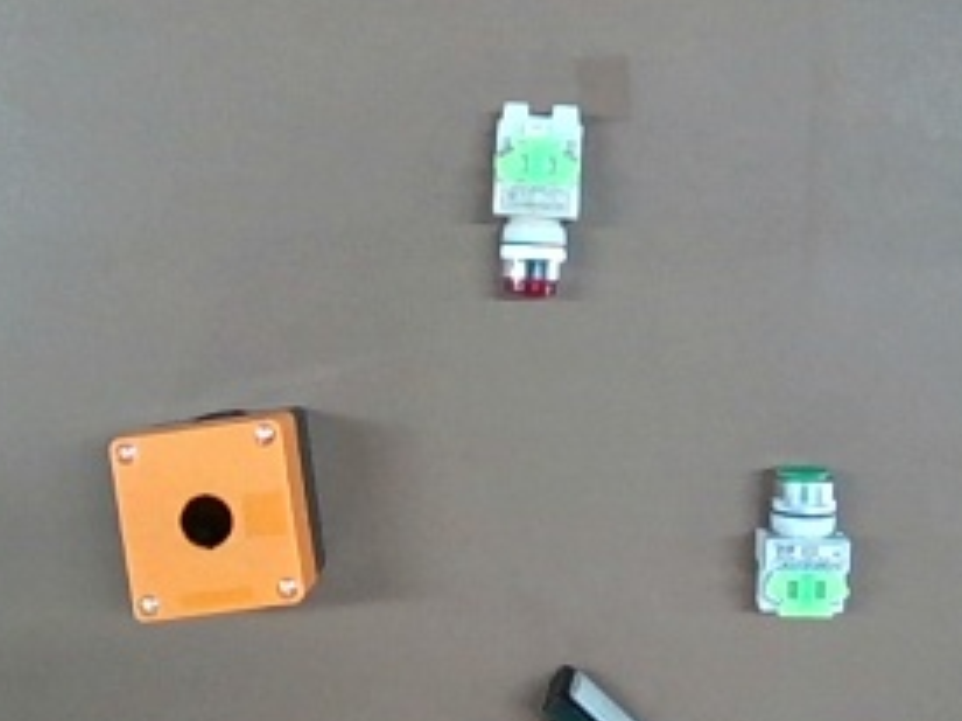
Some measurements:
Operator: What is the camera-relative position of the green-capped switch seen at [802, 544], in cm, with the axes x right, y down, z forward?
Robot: (12.2, 8.8, 58.9)
